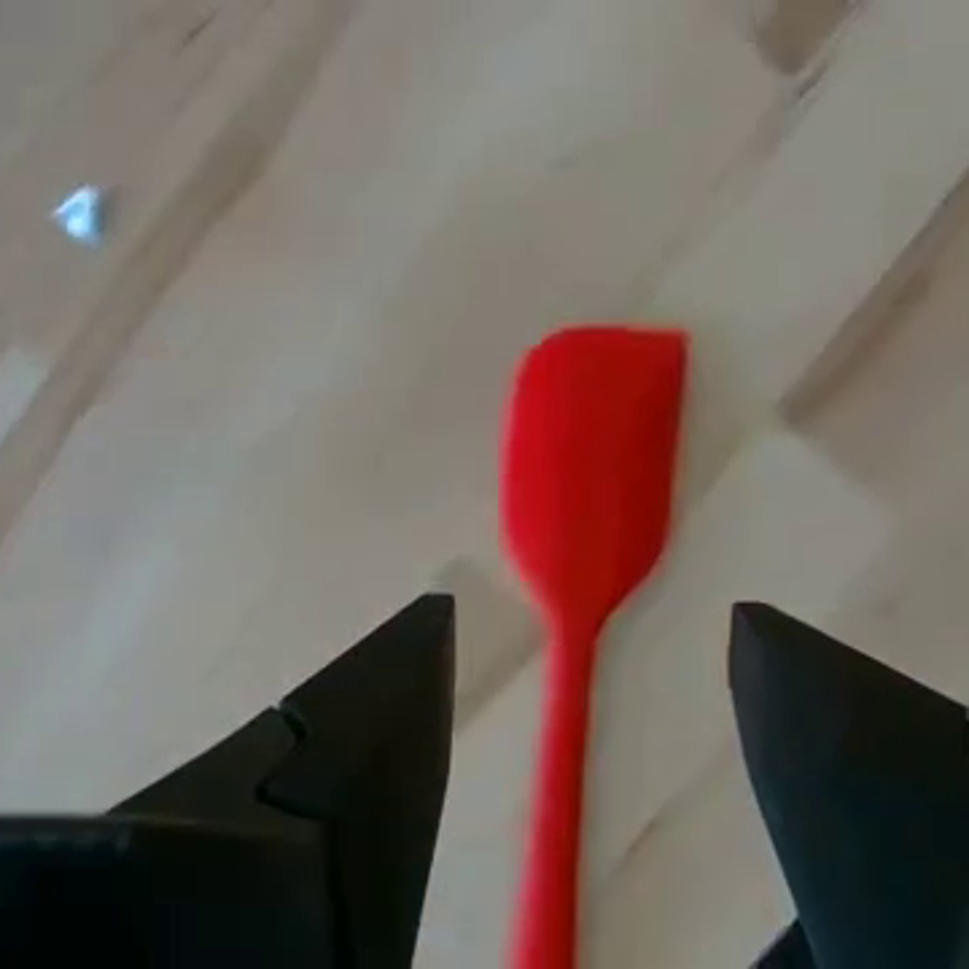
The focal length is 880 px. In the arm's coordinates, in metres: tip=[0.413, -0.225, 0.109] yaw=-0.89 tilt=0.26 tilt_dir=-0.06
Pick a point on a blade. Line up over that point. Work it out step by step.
Blade: pixel (593, 458)
Spot straight below the gripper: (477, 514)
Error right in the image: about 0.025 m
Error up in the image: about 0.013 m
Image right, in the arm's axes = (cos(yaw), sin(yaw)) = (cos(-0.89), sin(-0.89)) = (0.629, -0.777)
Image up, in the arm's axes = (-sin(yaw), cos(yaw)) = (0.777, 0.629)
Move = error right * image right + error up * image up = 0.025 * (0.629, -0.777) + 0.013 * (0.777, 0.629) = (0.026, -0.011) m
Goal = tip + move = (0.413, -0.225) + (0.026, -0.011) = (0.439, -0.236) m
Distance to move = sqrt(0.026^2 + (-0.011)^2) = 0.028 m
Lined up before the move (within 0.02 m)? 0.028 >= 0.02, so no
